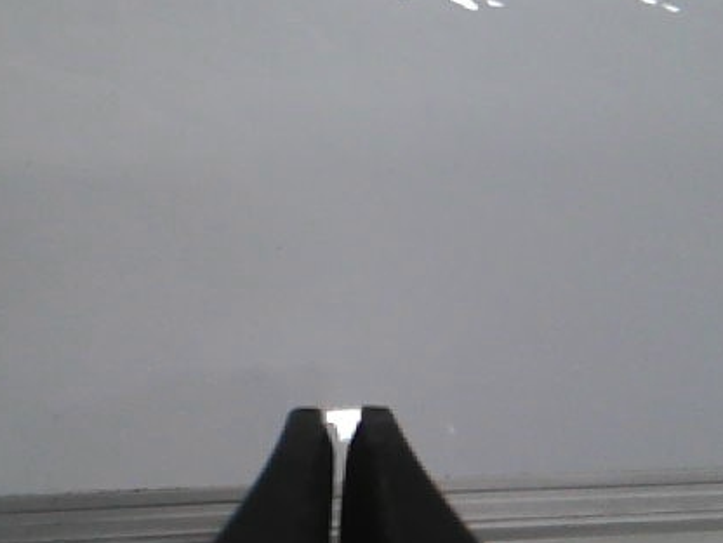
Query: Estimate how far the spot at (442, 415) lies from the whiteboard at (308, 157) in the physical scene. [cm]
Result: 5.6 centimetres
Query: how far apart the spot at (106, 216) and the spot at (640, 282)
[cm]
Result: 10.5 centimetres
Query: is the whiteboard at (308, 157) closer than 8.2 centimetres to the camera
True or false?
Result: False
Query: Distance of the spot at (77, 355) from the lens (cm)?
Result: 15.5 centimetres
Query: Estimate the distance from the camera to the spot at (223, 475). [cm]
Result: 15.4 centimetres
